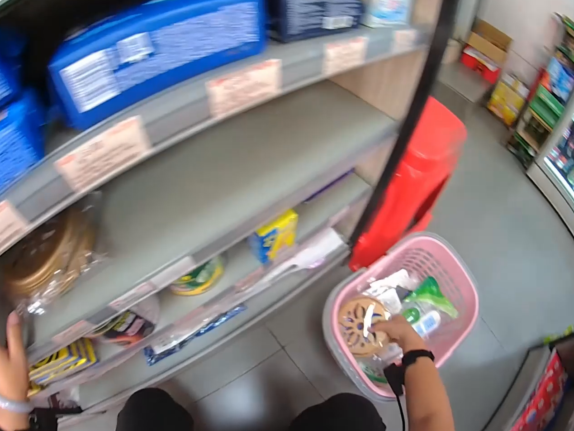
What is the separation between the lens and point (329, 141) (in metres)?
0.41

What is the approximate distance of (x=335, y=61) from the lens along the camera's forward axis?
0.706 ft

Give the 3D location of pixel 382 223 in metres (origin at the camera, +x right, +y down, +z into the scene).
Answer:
(0.251, 0.022, 0.695)

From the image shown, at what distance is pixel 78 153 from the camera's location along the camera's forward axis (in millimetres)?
123

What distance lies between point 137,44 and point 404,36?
11.17 inches

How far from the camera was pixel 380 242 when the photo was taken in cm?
75.1

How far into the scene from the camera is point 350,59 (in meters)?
0.23

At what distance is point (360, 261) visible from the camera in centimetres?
82.3

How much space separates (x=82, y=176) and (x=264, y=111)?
346 mm

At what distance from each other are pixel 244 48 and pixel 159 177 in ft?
0.74

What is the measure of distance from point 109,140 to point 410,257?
792 mm

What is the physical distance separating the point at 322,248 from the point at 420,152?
12.67 inches

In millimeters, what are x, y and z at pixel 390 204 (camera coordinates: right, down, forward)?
(253, -24, 645)

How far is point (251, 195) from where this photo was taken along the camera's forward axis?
351 mm

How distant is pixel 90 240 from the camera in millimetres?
270

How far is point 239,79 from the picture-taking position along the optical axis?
16.7cm

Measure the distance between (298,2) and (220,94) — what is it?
0.371 feet

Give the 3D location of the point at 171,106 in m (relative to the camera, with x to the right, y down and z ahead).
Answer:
(-0.069, -0.067, 0.150)
